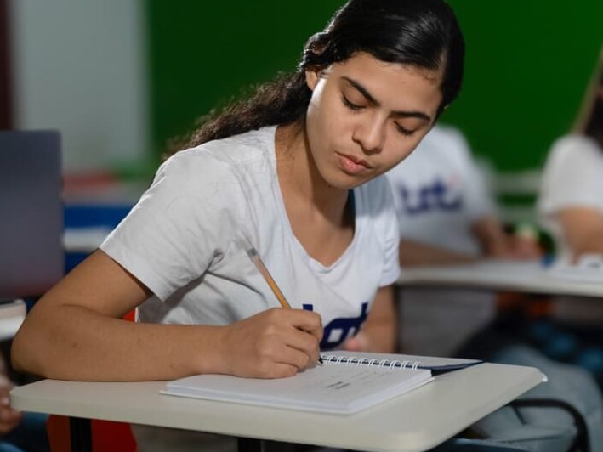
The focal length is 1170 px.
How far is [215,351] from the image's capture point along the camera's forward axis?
1471 millimetres

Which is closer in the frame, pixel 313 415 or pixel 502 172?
pixel 313 415

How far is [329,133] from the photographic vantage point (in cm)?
162

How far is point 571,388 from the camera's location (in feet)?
6.94

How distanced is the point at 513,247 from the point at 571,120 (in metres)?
1.98

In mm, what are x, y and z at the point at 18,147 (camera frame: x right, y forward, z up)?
(-438, 1833, 122)

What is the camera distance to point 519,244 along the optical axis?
10.7 ft

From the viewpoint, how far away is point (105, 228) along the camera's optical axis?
338 centimetres

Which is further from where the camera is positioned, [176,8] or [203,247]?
[176,8]

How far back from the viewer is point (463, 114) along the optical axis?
5.35 meters

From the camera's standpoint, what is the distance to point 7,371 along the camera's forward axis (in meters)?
1.95

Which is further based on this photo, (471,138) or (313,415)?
(471,138)

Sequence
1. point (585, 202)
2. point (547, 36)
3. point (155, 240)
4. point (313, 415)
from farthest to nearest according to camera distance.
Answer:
point (547, 36), point (585, 202), point (155, 240), point (313, 415)

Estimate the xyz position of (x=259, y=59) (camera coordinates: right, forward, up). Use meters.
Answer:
(-0.20, 5.71, 0.81)

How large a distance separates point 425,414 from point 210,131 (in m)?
0.69

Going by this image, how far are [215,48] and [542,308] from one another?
10.5 ft

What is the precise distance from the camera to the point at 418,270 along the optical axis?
2.67 metres

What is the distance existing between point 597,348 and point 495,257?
0.41 m

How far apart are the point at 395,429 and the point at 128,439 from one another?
0.61 metres

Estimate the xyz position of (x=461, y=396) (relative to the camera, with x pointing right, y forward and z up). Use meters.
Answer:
(0.19, 1.38, -0.20)

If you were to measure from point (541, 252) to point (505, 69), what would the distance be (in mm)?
1991

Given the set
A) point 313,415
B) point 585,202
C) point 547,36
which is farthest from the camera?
point 547,36

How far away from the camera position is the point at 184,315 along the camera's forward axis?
174cm
